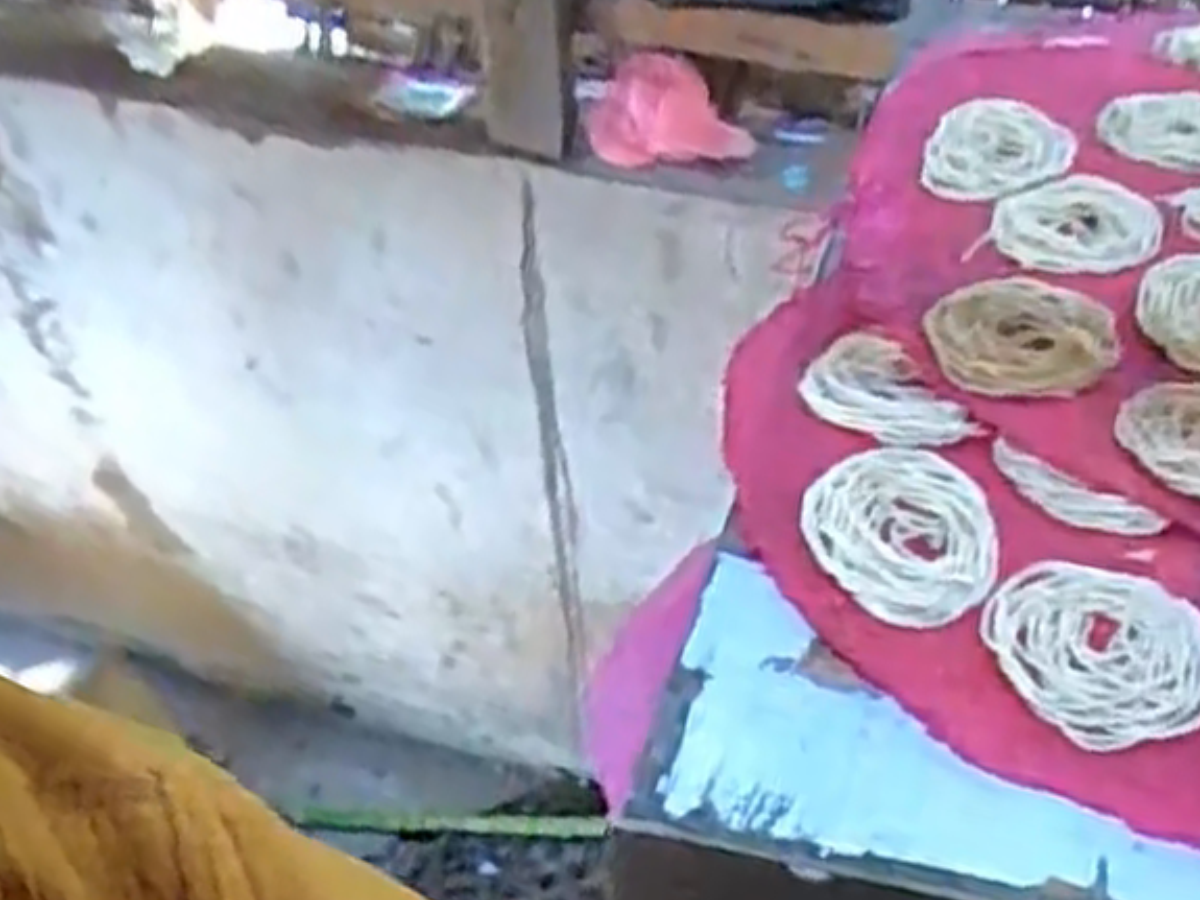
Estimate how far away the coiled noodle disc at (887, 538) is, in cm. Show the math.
Edge pixels: (800, 534), (997, 534)
Real size ≈ 6.9 cm
Size in pixels = 997 - 800 = 197 px
Focal length ≈ 1470 px
Depth = focal length · real size / size in pixels = 1470 · 6.9 / 197 = 51.5 cm
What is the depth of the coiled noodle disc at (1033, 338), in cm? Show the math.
Edge pixels: (924, 335), (1118, 335)
Real size ≈ 7.8 cm
Size in pixels = 1118 - 924 = 194 px
Depth = focal length · real size / size in pixels = 1470 · 7.8 / 194 = 59.1 cm
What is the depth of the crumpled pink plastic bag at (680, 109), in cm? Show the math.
Edge pixels: (587, 140), (755, 141)
Real size ≈ 12.8 cm
Size in pixels = √((755 - 587)² + (141 - 140)²) = 168 px
Depth = focal length · real size / size in pixels = 1470 · 12.8 / 168 = 112.0 cm
